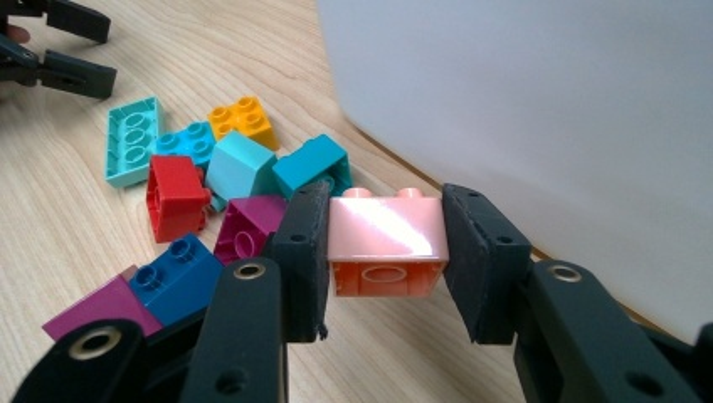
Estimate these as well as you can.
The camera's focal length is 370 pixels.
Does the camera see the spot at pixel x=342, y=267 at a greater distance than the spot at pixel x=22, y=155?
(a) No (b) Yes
(a) No
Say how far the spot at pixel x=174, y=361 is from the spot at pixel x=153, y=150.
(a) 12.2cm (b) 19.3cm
(b) 19.3cm
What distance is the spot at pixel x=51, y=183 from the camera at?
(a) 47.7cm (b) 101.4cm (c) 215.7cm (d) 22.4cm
(d) 22.4cm
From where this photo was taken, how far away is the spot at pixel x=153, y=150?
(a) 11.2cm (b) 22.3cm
(b) 22.3cm
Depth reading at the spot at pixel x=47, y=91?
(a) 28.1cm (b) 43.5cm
(a) 28.1cm
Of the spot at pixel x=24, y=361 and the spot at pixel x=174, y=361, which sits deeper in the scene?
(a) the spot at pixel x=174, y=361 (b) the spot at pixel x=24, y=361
(b) the spot at pixel x=24, y=361
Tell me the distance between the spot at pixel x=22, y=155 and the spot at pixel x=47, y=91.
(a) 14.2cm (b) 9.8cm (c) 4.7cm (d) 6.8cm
(d) 6.8cm
